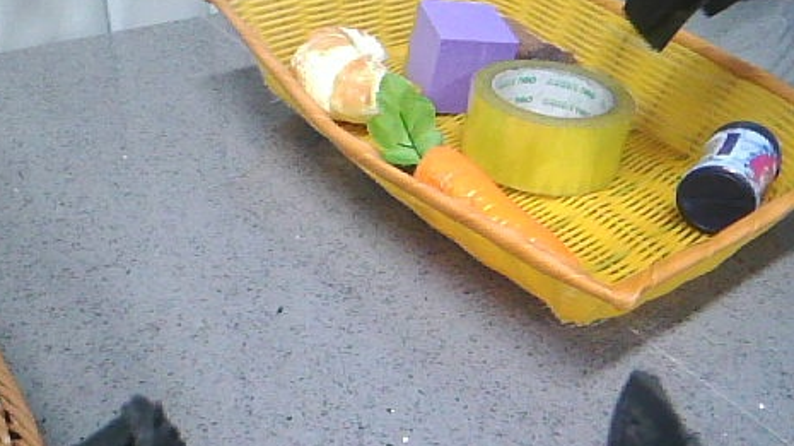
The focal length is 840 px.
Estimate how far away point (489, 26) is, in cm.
61.0
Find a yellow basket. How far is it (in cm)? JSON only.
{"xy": [653, 219], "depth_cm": 53.9}
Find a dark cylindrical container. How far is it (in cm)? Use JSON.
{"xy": [726, 175], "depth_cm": 49.9}
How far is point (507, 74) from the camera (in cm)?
58.1
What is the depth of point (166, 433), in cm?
10.0
